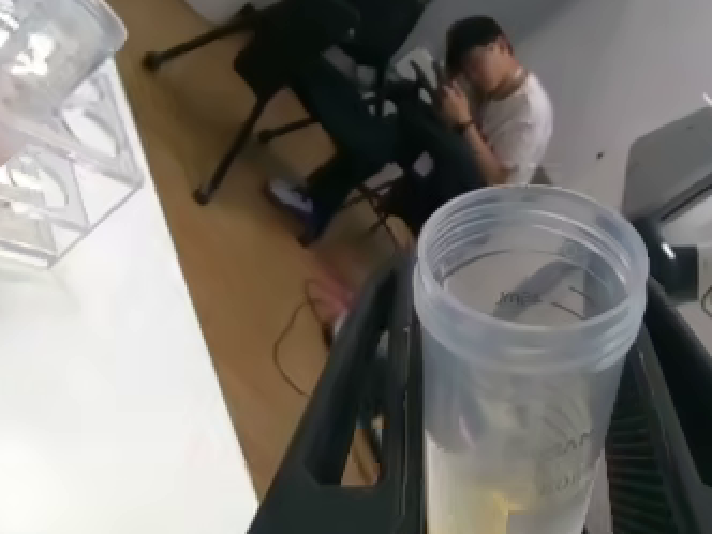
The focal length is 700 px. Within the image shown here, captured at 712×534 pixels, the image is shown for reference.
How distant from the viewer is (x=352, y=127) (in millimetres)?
2120

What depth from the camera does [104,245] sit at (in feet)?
1.394

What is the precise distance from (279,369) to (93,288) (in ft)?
4.936

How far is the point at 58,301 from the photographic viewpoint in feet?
1.224

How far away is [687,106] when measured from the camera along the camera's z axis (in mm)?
2995

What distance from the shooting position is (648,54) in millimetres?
3147

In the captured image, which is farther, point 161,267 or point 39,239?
point 161,267

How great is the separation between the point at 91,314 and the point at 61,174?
7.3 cm

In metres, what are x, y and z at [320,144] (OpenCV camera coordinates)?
(-0.147, -0.546, 3.230)

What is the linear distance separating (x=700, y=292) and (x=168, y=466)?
1603 mm

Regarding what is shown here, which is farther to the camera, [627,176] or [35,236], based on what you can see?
[627,176]

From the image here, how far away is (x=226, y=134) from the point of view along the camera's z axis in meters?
2.506

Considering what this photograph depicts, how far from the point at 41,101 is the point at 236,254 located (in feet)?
5.826

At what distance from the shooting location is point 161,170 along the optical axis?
203.6 cm

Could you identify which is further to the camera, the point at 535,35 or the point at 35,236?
the point at 535,35

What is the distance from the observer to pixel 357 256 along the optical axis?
9.123ft

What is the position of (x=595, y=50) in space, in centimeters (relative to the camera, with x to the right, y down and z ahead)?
(115.5, -104.6, 329.0)

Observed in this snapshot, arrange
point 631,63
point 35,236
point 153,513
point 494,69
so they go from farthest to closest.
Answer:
point 631,63 > point 494,69 > point 35,236 > point 153,513

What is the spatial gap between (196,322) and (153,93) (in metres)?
1.988

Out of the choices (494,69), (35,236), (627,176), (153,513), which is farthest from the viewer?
(494,69)

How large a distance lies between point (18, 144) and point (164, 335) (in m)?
0.135

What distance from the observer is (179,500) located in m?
0.351

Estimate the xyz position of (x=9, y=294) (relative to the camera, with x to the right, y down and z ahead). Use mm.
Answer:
(-161, 14, 352)
